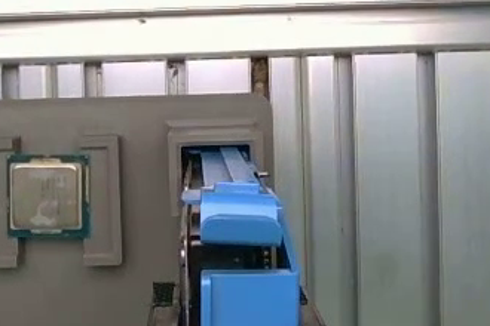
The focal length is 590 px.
estimated width of the processor chip near (48, 196) = 1.4 inches.
camera-to-processor chip near (48, 196) distance = 10.3 inches.
Euclidean the disk near (245, 313)–the processor chip near (48, 196) = 6.4 inches.
the disk near (245, 313) depth = 4.7 inches.
